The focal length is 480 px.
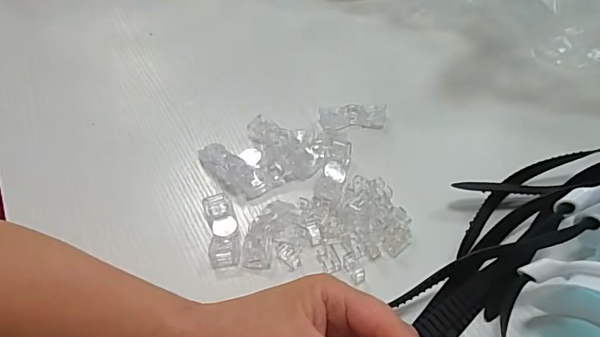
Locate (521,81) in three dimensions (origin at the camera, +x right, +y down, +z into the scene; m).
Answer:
(0.191, -0.075, 0.407)

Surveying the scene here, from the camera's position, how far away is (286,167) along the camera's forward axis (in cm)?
34.6

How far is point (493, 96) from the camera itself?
400 millimetres

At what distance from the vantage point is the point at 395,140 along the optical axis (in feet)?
1.215

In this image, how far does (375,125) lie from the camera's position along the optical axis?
0.379m

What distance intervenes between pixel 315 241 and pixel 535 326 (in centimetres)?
14.1

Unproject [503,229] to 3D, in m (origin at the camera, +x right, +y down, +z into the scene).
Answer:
(0.129, 0.039, 0.293)

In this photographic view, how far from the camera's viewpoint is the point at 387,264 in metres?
0.296

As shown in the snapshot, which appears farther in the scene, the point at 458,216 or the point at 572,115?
the point at 572,115

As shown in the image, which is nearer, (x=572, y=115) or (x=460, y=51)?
(x=572, y=115)

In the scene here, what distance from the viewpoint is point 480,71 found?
424mm

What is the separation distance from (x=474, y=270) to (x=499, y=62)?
239 mm

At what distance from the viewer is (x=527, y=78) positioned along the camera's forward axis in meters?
0.406

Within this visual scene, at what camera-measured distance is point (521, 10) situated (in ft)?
1.137

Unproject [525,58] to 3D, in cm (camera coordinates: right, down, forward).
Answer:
(20.1, -9.8, 42.2)

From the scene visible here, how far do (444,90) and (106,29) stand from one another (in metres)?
0.352

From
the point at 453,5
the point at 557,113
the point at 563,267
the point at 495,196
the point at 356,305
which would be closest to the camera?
the point at 356,305

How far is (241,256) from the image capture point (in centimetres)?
30.6

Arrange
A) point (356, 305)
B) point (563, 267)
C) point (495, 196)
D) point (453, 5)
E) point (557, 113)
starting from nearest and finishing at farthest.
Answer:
point (356, 305)
point (563, 267)
point (495, 196)
point (557, 113)
point (453, 5)

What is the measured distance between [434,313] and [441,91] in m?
0.210

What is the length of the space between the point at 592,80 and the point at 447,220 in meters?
0.192

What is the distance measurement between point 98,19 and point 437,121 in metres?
0.373

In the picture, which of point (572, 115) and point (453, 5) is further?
point (453, 5)
